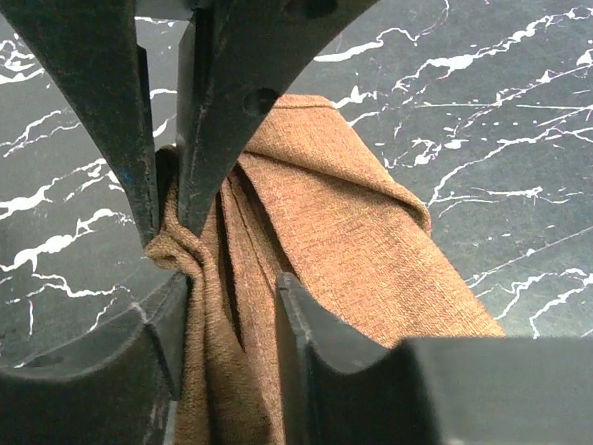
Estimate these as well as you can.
<question>Which is nearer in depth, pixel (x=152, y=361) or pixel (x=31, y=254)?
[a] pixel (x=152, y=361)
[b] pixel (x=31, y=254)</question>
<answer>a</answer>
<question>Which is nearer in depth, pixel (x=187, y=203) or pixel (x=577, y=299)?
[a] pixel (x=577, y=299)
[b] pixel (x=187, y=203)</question>
<answer>b</answer>
<question>Which is nearer in depth, pixel (x=268, y=4) or pixel (x=108, y=272)?
[a] pixel (x=268, y=4)
[b] pixel (x=108, y=272)</question>
<answer>a</answer>
<question>What's the depth of pixel (x=566, y=315) in this frame?
[a] 19.9 cm
[b] 40.5 cm</question>
<answer>a</answer>
<question>How far is pixel (x=187, y=203) located from pixel (x=152, y=361)?
[a] 5.2 cm
[b] 7.4 cm</question>
<answer>a</answer>
<question>Estimate, in the real 3D scene, the distance from pixel (x=566, y=315) to pixel (x=31, y=254).
[a] 24.7 cm
[b] 43.4 cm</question>
<answer>a</answer>
